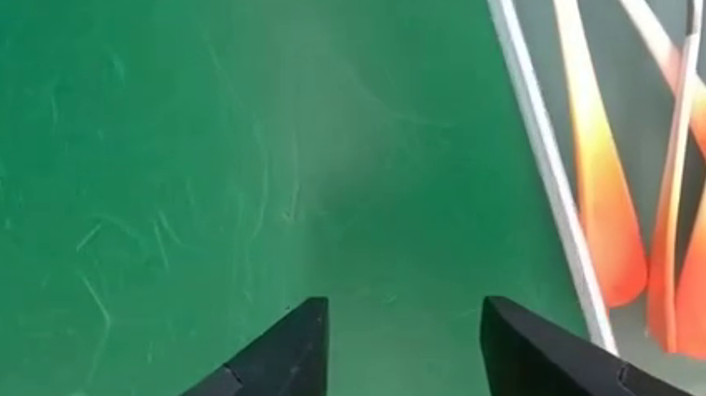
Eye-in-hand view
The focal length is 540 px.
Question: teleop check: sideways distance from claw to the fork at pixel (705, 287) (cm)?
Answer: 9.4 cm right.

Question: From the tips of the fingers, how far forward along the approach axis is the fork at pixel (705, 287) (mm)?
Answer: 54 mm more.

